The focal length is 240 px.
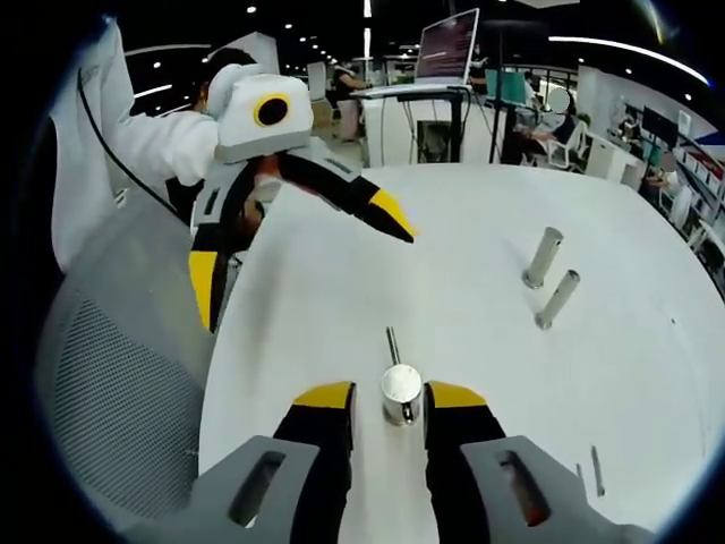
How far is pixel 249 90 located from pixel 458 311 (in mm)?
243

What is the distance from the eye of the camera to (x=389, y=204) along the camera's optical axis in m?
0.184

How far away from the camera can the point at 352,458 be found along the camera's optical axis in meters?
0.125

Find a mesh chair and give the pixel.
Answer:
[102,408]

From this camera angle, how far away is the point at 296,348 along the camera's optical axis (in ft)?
0.620

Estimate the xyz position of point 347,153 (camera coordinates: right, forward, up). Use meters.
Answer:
(-0.394, 2.777, 1.586)

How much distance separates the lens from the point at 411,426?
0.455 feet

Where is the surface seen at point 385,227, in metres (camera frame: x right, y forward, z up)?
(0.006, 0.189, 0.040)

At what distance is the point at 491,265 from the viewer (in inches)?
9.44

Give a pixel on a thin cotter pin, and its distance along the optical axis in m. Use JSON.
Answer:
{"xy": [392, 346], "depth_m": 0.179}

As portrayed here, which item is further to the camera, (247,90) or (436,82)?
(436,82)

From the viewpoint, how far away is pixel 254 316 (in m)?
0.215

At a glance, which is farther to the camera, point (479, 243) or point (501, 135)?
point (501, 135)

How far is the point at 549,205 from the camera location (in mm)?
332

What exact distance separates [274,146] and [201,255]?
10.2 cm

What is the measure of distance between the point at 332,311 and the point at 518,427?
185mm

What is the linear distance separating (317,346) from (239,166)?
6.33 inches

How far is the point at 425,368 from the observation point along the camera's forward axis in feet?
0.556
